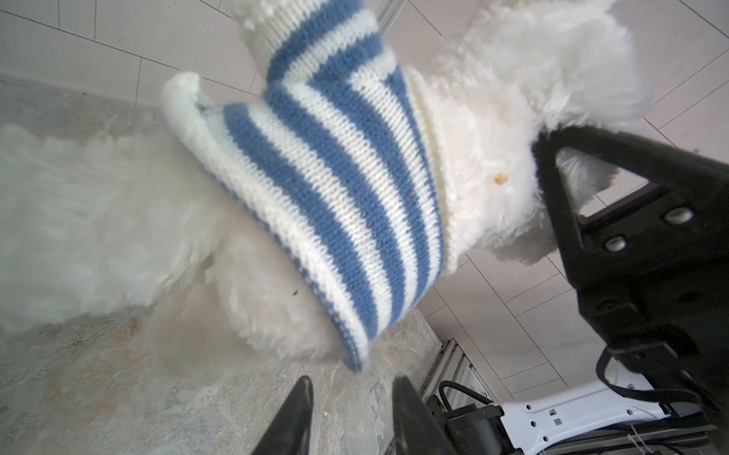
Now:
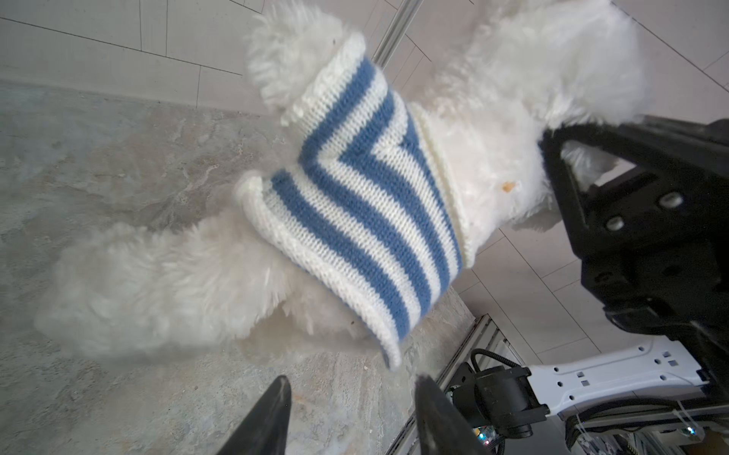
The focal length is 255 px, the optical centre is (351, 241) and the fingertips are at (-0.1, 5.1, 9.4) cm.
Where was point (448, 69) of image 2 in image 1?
[444, 51]
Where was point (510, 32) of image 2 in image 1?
[511, 16]
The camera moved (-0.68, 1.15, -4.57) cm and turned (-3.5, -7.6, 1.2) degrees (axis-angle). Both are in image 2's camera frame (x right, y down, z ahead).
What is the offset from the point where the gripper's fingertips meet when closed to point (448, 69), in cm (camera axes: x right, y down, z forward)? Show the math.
Match in image 1: (444, 51)
Lens distortion: small
Corrected for the turn = (444, 51) rotated by (3.5, 7.6, -1.2) degrees = (486, 10)
Disparity in y = 10 - 69 = -59 px
Pixels from centre = 10 - 241 = -231 px
Depth = (focal length × move down - pixels from centre × move ahead) / disparity = (255 × 1.15 - (-231) × (-4.57)) / (-59) = (293.25 - 1055.67) / (-59) = -762.42 / (-59) = 12.9 cm
Right of the camera ≈ 5.0 cm
Down from the camera ≈ -8.2 cm
Offset = (right, down, depth) - fingertips = (5.0, -8.2, 12.9) - (-0.1, 5.1, 9.4) = (5.1, -13.3, 3.5) cm
If I closed now, would that point be between the fingertips? no
